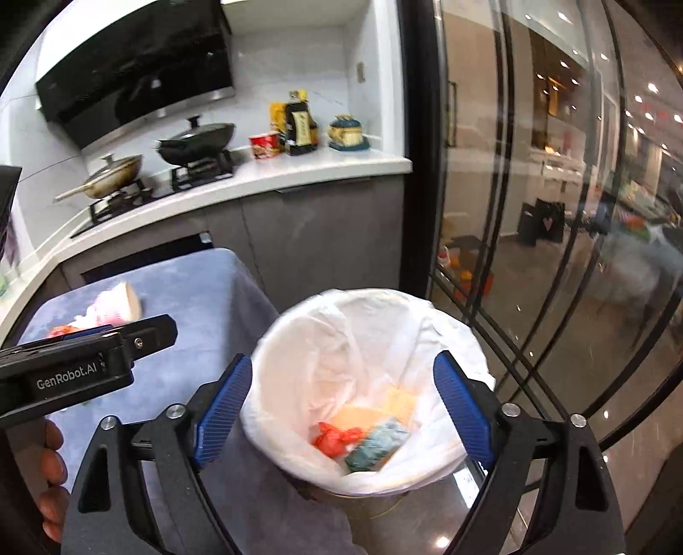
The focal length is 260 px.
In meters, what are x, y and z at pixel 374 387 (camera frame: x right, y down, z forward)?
(0.055, 0.173, 0.439)

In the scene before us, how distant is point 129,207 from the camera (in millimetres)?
672

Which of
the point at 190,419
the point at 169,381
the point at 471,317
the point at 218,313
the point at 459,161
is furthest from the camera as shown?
the point at 471,317

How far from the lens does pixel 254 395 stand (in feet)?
0.775

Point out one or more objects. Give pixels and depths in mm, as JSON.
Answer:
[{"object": "crumpled red plastic bag", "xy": [335, 437], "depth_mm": 385}, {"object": "white plastic bag", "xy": [298, 337], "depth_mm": 330}, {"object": "green-and-silver drink carton", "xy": [375, 446], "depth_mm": 323}]

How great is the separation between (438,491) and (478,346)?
73.8 centimetres

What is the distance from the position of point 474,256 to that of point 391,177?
35.3 centimetres

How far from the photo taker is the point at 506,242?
51.2cm

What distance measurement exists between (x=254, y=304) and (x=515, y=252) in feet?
1.836

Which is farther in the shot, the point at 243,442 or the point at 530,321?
the point at 530,321

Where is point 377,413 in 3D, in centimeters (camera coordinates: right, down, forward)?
(6.1, 21.8, 41.9)

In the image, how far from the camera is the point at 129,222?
0.595m

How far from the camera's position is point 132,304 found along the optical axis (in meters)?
0.309

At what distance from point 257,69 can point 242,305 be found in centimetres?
114.1

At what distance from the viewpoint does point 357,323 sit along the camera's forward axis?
0.376 metres

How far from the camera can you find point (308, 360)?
36.5cm

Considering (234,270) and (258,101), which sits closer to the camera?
(234,270)

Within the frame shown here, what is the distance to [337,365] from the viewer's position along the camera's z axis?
1.348ft
